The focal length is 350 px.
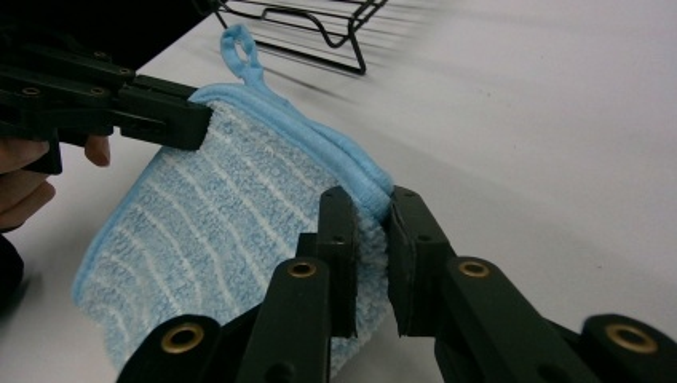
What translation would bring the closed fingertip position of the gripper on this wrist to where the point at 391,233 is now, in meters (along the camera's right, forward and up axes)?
(0.006, -0.019, -0.003)

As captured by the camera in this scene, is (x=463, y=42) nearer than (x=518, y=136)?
No

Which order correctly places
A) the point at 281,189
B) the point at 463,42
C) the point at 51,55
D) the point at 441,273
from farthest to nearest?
the point at 463,42, the point at 51,55, the point at 281,189, the point at 441,273

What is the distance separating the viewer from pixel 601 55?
0.636 feet

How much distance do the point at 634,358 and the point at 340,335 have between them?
0.053m

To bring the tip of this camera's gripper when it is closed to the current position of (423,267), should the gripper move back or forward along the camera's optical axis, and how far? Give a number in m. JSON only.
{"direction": "back", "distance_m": 0.036}

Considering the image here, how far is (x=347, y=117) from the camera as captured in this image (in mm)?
235

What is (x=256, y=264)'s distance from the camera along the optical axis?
118 millimetres

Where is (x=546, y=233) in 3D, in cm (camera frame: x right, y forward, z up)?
(9.0, 14.8, -1.8)

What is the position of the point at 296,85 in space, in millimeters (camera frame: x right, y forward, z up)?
(-33, 277, 86)

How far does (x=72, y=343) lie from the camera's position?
0.651 ft

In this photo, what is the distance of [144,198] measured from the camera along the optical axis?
171 millimetres

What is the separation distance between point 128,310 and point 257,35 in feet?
0.961

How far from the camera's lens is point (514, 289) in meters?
0.063

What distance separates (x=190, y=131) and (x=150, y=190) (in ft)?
0.124

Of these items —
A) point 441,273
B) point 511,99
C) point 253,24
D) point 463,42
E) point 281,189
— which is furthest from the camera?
point 253,24

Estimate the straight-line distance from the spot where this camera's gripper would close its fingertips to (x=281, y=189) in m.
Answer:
0.035

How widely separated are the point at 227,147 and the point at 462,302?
12.6cm

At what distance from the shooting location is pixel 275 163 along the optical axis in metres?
0.136

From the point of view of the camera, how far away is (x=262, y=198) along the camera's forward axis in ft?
0.432

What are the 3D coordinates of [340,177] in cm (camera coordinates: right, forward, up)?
(0.1, 11.4, 0.5)

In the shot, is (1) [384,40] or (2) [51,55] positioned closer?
(2) [51,55]

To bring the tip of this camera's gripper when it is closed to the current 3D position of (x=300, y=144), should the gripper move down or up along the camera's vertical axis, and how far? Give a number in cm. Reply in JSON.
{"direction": "up", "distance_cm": 2.7}

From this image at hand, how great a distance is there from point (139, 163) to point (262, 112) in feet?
0.617

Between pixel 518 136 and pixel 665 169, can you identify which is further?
pixel 518 136

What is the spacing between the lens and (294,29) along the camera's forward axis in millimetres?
335

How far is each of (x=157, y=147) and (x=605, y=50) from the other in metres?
0.321
